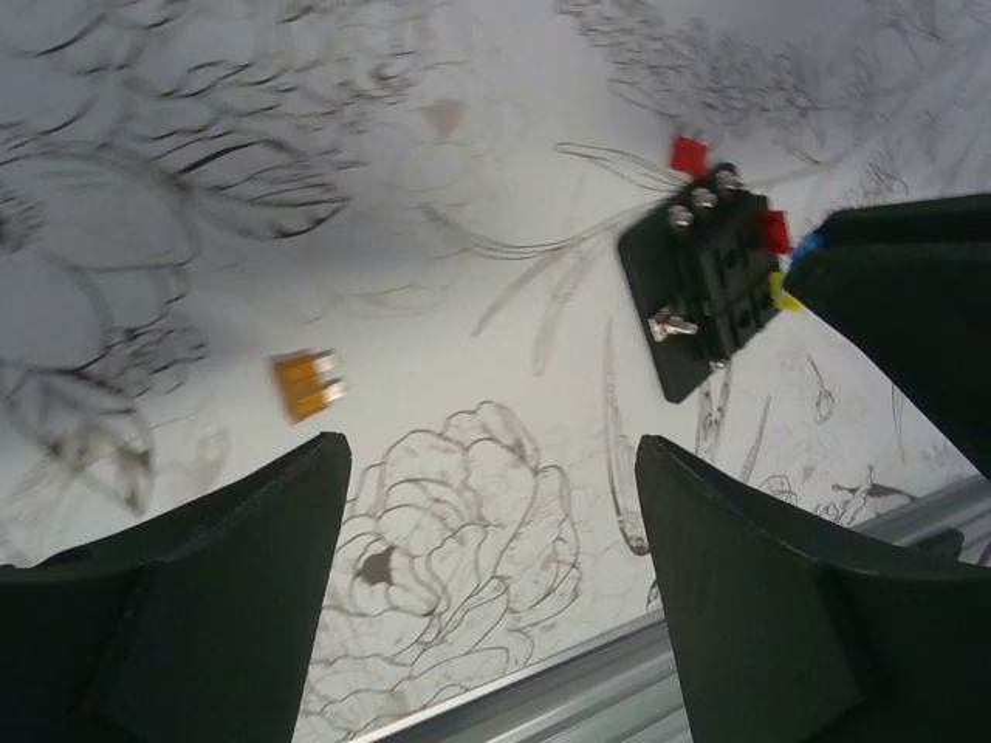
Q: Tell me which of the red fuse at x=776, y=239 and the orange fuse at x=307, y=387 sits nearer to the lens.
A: orange fuse
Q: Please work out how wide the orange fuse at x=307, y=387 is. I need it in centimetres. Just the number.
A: 1.8
